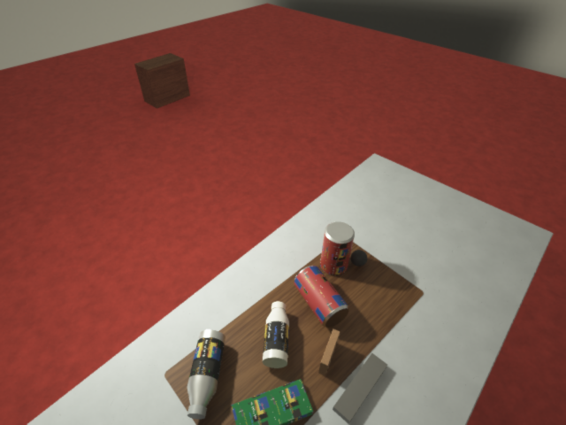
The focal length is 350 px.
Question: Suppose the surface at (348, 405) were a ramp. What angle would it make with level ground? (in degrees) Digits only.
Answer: 0

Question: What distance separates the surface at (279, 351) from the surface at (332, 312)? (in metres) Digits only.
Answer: 0.129

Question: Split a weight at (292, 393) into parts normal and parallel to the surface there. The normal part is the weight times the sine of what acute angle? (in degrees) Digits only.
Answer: 90

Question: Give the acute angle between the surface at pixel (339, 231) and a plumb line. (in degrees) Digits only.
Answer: 90

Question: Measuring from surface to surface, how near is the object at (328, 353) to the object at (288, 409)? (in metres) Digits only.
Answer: 0.039

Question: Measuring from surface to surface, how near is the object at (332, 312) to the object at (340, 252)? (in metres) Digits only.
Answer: 0.026

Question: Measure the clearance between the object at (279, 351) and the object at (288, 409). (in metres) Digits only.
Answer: 0.032

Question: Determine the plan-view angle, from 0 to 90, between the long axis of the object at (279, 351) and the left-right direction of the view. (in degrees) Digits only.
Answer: 87

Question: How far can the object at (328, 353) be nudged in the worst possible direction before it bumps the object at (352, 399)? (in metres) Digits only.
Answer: 0.043

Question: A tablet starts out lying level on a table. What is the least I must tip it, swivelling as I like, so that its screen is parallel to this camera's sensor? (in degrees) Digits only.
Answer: 47

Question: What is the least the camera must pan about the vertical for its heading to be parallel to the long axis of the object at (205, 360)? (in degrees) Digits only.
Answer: 2

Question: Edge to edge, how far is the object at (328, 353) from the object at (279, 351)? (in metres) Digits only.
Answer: 0.060

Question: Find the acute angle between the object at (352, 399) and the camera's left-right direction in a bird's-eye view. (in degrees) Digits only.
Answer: 48

